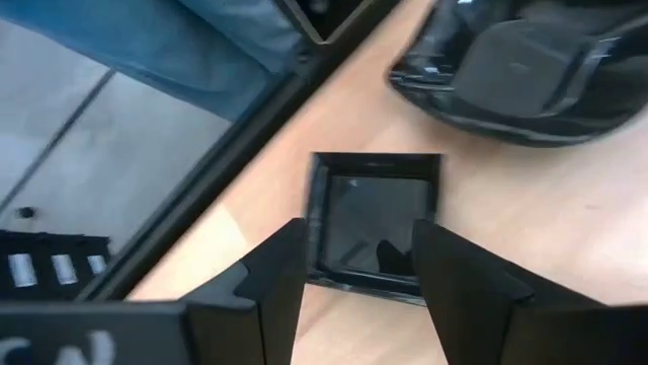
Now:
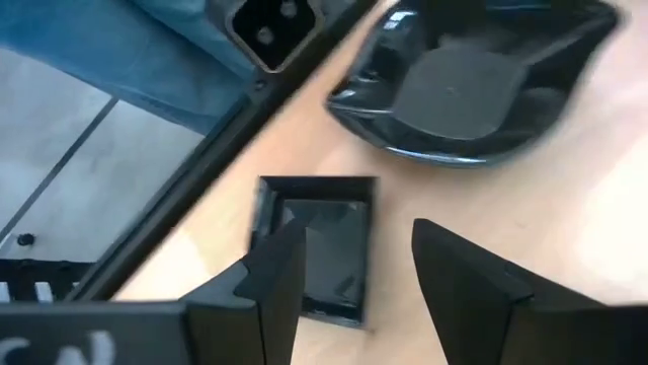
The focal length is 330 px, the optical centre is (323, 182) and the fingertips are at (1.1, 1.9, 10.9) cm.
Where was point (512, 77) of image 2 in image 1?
[590, 52]
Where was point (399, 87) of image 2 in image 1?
[461, 63]
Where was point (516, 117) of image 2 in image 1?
[596, 93]
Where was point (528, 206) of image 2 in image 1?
[600, 188]
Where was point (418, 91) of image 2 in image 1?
[484, 66]
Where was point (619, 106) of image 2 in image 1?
out of view
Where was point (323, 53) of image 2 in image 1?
[373, 23]
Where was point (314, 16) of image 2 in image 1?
out of view
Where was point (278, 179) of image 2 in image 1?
[330, 156]
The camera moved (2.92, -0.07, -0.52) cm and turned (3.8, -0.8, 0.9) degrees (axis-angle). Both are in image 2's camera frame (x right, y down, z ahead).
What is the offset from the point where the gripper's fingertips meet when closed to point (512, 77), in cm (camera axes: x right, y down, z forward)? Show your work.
Same point in image 1: (590, 52)
Lens distortion: small
With the camera's turn undone = (590, 52) rotated by (-3.8, 0.8, -0.9) degrees = (589, 71)
Disparity in x = 589 - 512 = 77 px
Pixels from centre = 589 - 323 = 266 px
Depth = (focal length * move right - pixels from centre * move ahead) / disparity = (330 * 2.92 - 266 * (-0.52)) / 77 = (963.6 - (-138.32)) / 77 = 1101.92 / 77 = 14.3 cm
Right of the camera = (x - centre x) * depth / focal length = (512 - 323) * 14.3 / 330 = 8.2 cm
Down from the camera = (y - centre y) * depth / focal length = (77 - 182) * 14.3 / 330 = -4.5 cm
From the fingertips = (right, down, depth) - fingertips = (8.2, -4.5, 14.3) - (1.1, 1.9, 10.9) = (7.1, -6.4, 3.4) cm
If I closed now, would that point be between the fingertips? no
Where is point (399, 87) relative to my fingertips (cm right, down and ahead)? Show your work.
Same point in image 1: (461, 63)
Lens distortion: small
With the camera's turn undone = (461, 63) rotated by (-3.8, 0.8, -0.9) degrees = (462, 84)
Disparity in x = 462 - 399 = 63 px
Pixels from centre = 462 - 323 = 139 px
Depth = (focal length * move right - pixels from centre * move ahead) / disparity = (330 * 2.92 - 139 * (-0.52)) / 63 = (963.6 - (-72.28)) / 63 = 1035.88 / 63 = 16.4 cm
Right of the camera = (x - centre x) * depth / focal length = (399 - 323) * 16.4 / 330 = 3.8 cm
Down from the camera = (y - centre y) * depth / focal length = (87 - 182) * 16.4 / 330 = -4.7 cm
From the fingertips = (right, down, depth) - fingertips = (3.8, -4.7, 16.4) - (1.1, 1.9, 10.9) = (2.7, -6.6, 5.5) cm
If I closed now, would that point be between the fingertips? no
